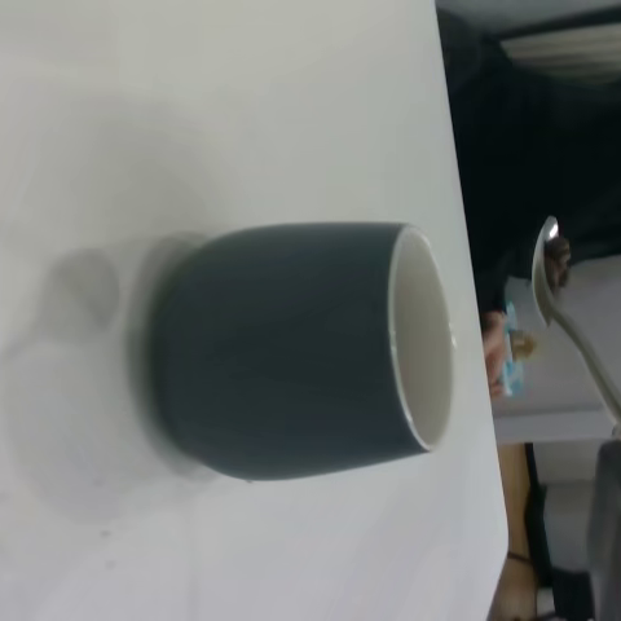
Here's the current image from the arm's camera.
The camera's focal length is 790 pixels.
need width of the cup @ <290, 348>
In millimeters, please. 110 millimeters wide.
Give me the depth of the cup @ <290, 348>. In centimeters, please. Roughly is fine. I'd estimate 24 centimeters.
